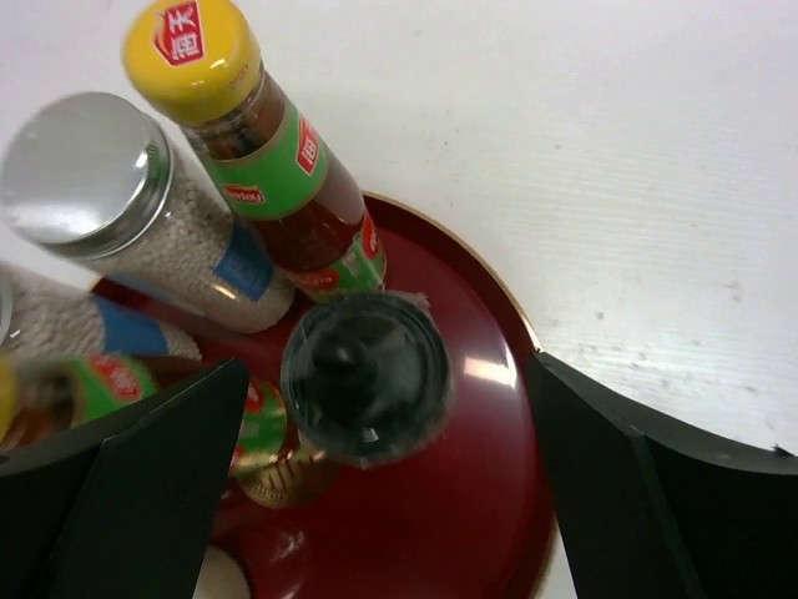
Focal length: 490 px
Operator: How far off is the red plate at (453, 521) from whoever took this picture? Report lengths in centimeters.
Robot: Approx. 25.8 centimeters
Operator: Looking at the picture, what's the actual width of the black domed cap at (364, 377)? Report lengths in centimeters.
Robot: Approx. 6.0 centimeters
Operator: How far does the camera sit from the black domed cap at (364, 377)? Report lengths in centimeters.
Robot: Approx. 15.2 centimeters
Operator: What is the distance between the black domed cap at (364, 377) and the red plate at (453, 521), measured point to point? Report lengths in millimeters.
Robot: Approx. 146 millimeters
